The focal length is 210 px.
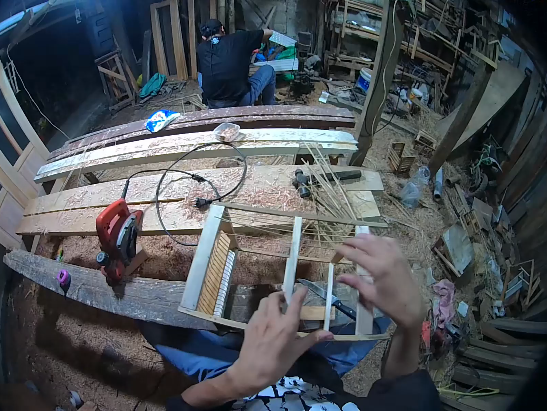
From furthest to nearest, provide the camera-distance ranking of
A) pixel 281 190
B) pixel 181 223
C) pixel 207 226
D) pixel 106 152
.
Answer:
pixel 106 152
pixel 281 190
pixel 181 223
pixel 207 226

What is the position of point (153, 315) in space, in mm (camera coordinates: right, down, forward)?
(-316, 297, 438)

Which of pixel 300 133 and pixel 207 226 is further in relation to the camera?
pixel 300 133

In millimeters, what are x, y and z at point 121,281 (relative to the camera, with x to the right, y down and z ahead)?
(-441, 224, 468)

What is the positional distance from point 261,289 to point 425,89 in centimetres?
355.0

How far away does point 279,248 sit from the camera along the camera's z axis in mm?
1050

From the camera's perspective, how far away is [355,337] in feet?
0.858

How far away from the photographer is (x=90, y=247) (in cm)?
90.8

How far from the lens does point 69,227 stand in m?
0.583

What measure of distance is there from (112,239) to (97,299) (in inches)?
8.50

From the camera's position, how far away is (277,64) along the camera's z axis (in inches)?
96.82

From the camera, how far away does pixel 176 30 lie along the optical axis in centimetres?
204.1

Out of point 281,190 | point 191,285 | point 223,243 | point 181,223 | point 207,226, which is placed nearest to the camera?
point 191,285

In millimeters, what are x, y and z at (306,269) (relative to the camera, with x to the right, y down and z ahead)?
(159, 299, 957)

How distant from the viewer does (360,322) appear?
0.905 ft

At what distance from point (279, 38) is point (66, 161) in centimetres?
281.4

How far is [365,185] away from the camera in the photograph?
29.43 inches

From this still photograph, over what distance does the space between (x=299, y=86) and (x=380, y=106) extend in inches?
51.15

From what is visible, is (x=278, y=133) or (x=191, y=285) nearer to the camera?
(x=191, y=285)

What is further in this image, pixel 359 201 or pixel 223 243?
pixel 359 201

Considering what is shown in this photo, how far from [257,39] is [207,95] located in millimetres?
600

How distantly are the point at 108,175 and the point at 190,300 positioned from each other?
1838 mm

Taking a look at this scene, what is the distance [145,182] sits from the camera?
70.8 centimetres
